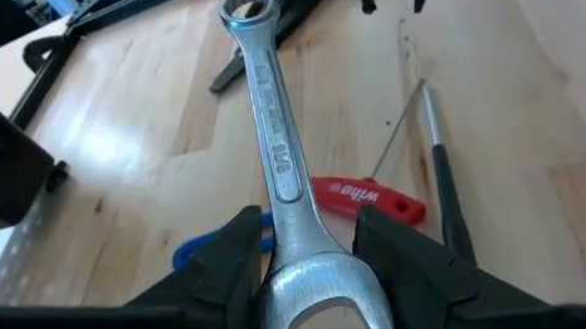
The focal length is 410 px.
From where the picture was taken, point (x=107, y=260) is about 320 mm away.
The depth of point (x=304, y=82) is 357 mm.
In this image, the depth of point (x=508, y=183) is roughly 233 mm.
